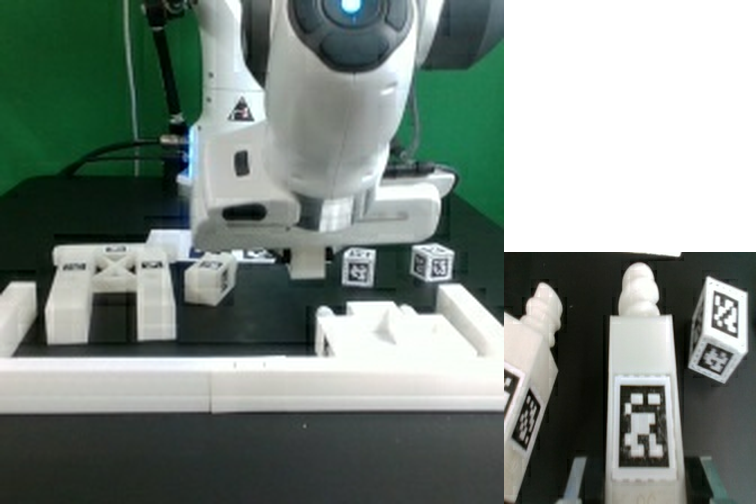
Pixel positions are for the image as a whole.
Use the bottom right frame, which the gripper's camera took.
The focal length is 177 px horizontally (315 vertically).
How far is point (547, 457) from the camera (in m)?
0.129
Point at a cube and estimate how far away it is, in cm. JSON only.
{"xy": [718, 328], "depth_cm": 12.7}
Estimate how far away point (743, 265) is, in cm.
18.5
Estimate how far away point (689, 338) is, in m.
0.160
